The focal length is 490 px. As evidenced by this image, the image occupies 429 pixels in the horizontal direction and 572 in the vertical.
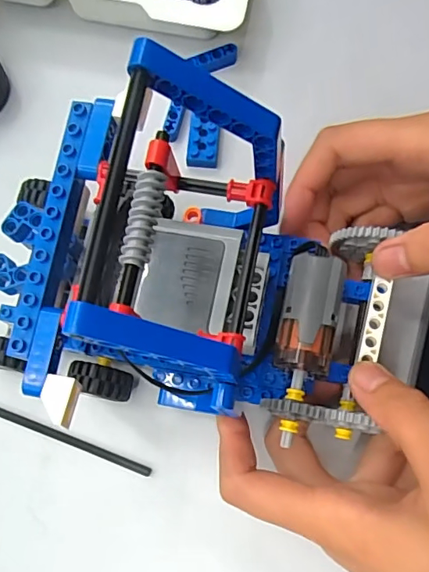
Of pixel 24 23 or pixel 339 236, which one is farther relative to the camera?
pixel 24 23

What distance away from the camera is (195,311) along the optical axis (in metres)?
0.191

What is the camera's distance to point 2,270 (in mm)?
193

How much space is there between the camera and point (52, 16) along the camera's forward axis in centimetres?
30.2

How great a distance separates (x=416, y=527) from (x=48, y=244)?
16.0 centimetres

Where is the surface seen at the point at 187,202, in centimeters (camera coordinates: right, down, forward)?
(-1.3, -3.9, 24.6)

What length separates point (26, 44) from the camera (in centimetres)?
29.8

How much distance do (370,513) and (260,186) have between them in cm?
12.0

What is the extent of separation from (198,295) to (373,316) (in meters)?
0.076

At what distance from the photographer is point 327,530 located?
0.170 metres

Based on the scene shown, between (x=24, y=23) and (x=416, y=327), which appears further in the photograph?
(x=24, y=23)

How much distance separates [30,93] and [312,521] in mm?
267

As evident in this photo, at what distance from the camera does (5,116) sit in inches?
11.39

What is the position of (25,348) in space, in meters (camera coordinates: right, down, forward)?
(-0.064, 0.022, 0.164)

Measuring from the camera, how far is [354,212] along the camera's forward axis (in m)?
0.254

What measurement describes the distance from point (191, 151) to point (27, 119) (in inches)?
3.78

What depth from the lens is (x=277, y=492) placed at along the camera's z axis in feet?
0.587

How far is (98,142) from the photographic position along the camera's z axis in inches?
7.25

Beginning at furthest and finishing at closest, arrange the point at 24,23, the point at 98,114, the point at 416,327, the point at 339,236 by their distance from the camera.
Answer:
1. the point at 24,23
2. the point at 416,327
3. the point at 339,236
4. the point at 98,114

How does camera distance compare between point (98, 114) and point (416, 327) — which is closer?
point (98, 114)

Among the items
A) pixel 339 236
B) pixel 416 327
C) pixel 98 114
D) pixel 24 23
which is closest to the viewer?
pixel 98 114

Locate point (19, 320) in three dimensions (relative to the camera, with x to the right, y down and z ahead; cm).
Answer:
(-6.6, 1.2, 16.5)
